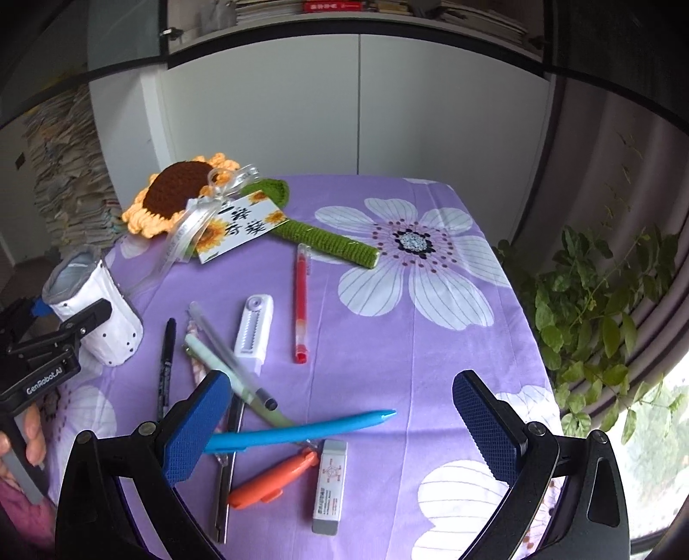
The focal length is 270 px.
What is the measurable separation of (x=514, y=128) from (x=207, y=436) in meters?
0.822

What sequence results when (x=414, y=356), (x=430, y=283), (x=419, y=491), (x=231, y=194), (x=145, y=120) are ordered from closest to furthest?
(x=419, y=491), (x=414, y=356), (x=430, y=283), (x=231, y=194), (x=145, y=120)

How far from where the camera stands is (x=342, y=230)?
320mm

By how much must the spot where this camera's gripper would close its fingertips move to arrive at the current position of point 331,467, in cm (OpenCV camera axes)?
(-0.8, 6.8, 0.7)

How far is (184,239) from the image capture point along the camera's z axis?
256mm

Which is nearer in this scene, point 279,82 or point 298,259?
point 298,259

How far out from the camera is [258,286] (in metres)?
0.255

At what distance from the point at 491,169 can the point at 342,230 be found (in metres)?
0.565

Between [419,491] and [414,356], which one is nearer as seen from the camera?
[419,491]

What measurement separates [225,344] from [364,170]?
0.592 m

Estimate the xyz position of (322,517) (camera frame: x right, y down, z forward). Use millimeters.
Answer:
(-11, 128, 113)

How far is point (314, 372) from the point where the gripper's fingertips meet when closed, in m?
0.071

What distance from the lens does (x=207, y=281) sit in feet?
0.854

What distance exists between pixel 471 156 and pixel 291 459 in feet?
2.435

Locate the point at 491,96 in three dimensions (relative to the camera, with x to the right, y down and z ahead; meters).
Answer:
(0.372, -0.492, 0.442)

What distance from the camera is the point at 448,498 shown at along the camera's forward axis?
4.84 inches

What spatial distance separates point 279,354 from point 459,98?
26.46 inches

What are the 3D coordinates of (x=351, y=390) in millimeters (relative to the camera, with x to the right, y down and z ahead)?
(7, 69, 182)

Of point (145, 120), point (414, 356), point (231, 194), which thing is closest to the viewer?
point (414, 356)

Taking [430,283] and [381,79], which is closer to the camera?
[430,283]

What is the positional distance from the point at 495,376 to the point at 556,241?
0.662 meters

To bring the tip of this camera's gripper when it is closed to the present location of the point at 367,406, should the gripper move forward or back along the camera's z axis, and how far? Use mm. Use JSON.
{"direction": "forward", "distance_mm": 44}

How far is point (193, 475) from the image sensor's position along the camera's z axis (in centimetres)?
13.0

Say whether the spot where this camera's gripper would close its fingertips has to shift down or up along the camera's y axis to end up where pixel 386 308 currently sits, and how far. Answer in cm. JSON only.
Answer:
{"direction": "up", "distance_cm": 2.4}

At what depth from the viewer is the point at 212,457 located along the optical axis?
14.1cm

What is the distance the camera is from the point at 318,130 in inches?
21.95

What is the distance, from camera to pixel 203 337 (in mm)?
211
